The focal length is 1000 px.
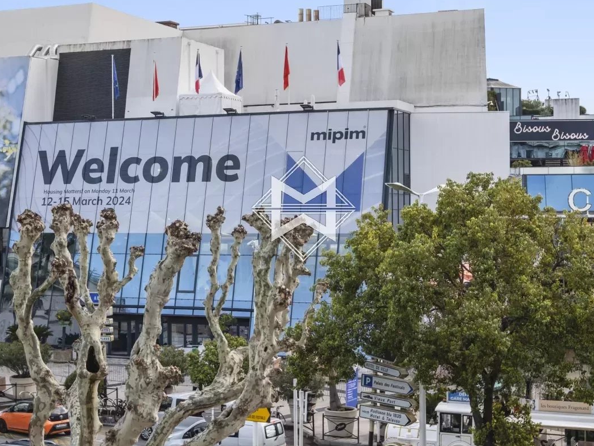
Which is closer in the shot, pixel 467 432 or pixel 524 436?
pixel 524 436

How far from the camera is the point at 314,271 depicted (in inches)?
1449

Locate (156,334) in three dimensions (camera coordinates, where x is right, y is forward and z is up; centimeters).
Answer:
(-158, 1131, -125)

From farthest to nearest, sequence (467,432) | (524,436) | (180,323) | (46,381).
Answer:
(180,323), (467,432), (524,436), (46,381)

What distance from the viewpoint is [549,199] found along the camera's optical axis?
44.5 m

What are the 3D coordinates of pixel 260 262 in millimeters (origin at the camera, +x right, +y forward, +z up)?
(-505, 13824, -540)

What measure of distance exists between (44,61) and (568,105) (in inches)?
1367

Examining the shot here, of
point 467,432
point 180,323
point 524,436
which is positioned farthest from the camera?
point 180,323

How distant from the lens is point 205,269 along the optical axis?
129ft

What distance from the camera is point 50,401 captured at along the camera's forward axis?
1042cm

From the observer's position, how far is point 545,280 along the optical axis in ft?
59.6

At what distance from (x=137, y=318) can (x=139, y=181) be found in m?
5.68

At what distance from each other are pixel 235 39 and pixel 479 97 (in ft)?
45.0

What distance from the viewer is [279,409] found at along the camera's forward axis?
29733mm

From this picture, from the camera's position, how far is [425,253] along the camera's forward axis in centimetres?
1831

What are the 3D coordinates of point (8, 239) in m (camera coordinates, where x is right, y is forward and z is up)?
(-12.87, 44.82, -0.73)

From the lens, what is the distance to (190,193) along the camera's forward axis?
41269mm

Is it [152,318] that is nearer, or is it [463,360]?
[152,318]

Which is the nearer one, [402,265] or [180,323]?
[402,265]

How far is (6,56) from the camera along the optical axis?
5459 centimetres

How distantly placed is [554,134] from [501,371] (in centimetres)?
4620

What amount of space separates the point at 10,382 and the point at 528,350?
71.0 ft

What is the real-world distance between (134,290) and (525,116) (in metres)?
38.7
